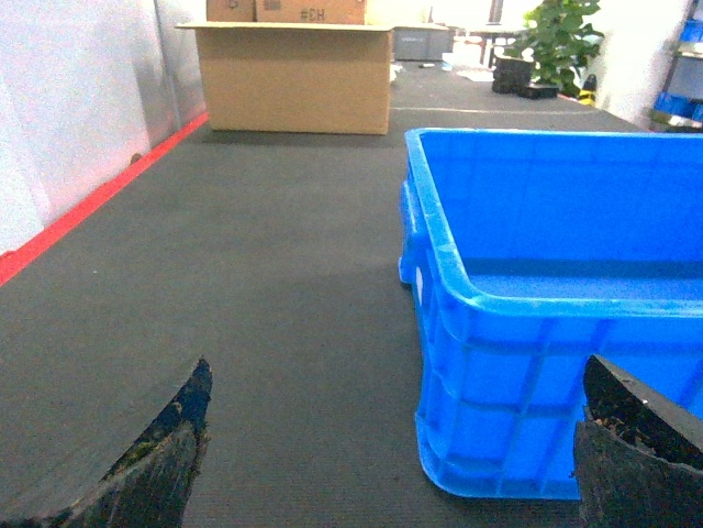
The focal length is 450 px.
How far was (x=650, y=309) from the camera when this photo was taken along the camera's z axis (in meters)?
0.21

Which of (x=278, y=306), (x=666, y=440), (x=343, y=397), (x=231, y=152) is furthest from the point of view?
(x=231, y=152)

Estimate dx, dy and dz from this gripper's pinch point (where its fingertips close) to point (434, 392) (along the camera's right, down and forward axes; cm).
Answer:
(3.8, 5.6, 19.8)

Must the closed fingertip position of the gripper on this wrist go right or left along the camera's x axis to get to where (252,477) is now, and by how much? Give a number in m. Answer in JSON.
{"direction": "left", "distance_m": 0.088}

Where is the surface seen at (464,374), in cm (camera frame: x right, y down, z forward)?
(5.5, 5.5, 24.6)

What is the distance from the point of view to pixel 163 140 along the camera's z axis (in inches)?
41.45

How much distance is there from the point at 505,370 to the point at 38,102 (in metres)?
0.78

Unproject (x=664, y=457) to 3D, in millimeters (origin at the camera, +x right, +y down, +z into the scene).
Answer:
(50, 31, 75)

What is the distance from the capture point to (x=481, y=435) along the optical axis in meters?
0.27

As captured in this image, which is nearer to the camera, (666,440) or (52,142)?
(666,440)

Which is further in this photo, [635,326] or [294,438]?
[294,438]

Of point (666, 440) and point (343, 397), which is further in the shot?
point (343, 397)

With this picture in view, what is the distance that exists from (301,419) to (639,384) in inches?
12.02

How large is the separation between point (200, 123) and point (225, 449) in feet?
3.46

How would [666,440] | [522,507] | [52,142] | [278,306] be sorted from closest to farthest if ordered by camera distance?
[666,440] → [522,507] → [278,306] → [52,142]

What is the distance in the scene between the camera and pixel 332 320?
47.0 cm

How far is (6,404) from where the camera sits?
0.37m

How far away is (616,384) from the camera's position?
0.288 feet

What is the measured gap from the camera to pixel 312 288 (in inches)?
20.57

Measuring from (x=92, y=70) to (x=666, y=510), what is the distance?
985mm

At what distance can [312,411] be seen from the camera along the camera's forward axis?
1.199ft

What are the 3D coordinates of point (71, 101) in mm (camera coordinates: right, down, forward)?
(-489, -289, 742)

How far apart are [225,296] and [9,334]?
21.2 centimetres

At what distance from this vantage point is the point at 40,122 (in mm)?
671

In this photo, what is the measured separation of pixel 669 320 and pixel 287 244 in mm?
485

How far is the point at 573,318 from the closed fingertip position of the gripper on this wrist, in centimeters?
14.6

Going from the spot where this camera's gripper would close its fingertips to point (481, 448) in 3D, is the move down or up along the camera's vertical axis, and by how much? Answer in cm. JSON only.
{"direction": "down", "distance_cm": 8.7}
